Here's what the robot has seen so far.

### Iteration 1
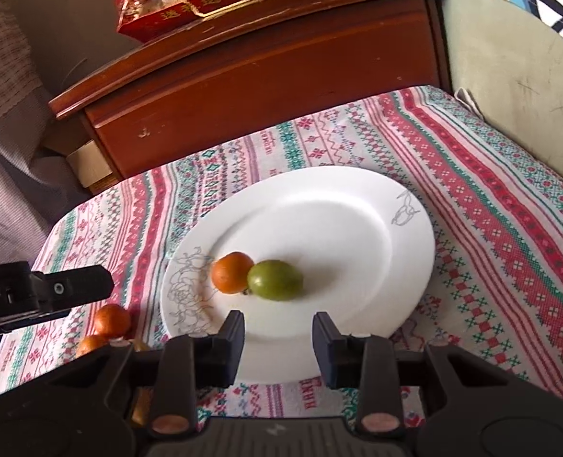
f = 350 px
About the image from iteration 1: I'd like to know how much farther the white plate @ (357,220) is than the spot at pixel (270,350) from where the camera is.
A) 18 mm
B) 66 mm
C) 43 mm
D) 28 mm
B)

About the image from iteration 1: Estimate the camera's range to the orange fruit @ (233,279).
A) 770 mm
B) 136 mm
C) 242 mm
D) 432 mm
C)


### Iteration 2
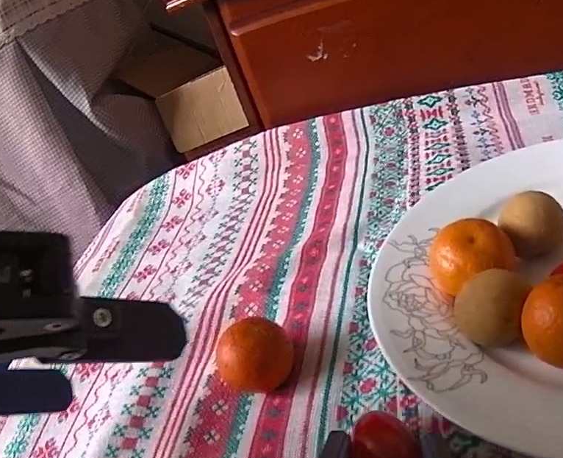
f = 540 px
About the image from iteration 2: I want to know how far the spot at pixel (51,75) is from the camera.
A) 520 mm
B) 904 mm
A)

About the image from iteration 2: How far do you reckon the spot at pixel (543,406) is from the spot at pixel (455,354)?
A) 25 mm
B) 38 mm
B)

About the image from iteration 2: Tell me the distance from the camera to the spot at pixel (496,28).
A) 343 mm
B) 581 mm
A)

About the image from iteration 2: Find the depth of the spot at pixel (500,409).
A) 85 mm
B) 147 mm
B)

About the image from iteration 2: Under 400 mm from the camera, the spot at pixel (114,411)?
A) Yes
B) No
A)

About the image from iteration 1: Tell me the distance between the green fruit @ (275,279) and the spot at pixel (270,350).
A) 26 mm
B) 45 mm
B)

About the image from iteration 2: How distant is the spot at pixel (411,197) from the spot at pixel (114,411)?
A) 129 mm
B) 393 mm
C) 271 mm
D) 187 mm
D)

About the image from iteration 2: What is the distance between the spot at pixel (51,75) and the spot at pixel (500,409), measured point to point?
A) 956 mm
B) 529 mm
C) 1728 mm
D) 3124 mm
B)

